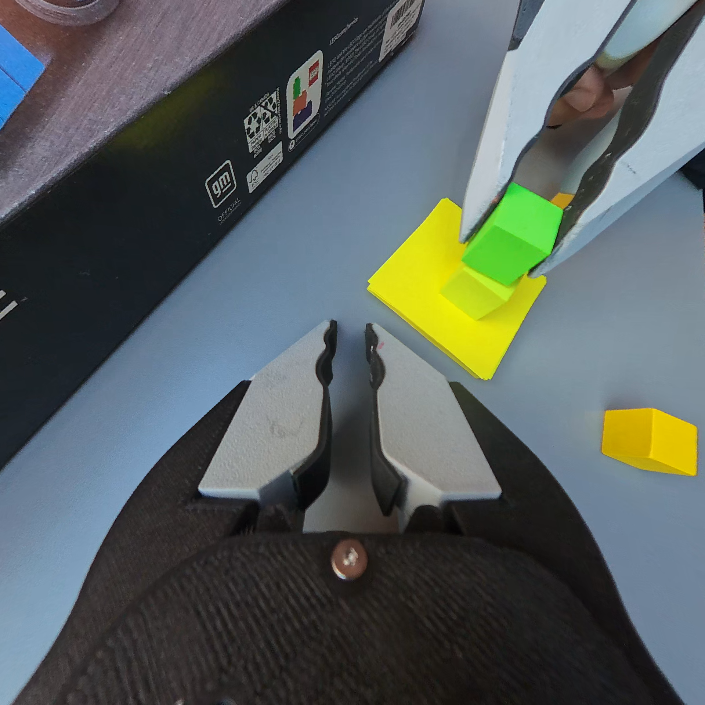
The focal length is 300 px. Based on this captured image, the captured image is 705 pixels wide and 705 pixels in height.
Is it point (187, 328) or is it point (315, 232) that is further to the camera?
point (315, 232)

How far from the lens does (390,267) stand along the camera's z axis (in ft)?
0.523

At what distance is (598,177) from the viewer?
11.1 cm

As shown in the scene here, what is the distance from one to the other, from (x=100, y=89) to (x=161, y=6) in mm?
41

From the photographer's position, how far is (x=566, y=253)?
12.0cm

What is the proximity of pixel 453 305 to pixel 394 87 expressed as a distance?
0.542ft

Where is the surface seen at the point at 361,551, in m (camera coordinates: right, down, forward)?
(0.002, 0.035, 0.051)

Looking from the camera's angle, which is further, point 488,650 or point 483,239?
point 483,239

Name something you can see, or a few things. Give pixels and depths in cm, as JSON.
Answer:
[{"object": "blue-grey desk", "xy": [267, 305], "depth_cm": 15.1}, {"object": "lime-yellow cube", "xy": [475, 292], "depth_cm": 14.3}]

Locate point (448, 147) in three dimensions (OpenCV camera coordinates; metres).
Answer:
(0.065, -0.138, 0.199)

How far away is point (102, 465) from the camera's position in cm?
12.2

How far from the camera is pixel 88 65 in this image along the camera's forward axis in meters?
0.086

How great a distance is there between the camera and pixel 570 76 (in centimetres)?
10.2

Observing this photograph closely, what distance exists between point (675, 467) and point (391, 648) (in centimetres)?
17.8

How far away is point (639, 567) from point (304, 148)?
0.291 metres

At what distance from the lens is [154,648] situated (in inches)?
1.60

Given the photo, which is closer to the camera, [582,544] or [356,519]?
[582,544]

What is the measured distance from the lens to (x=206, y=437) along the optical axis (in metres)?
0.076
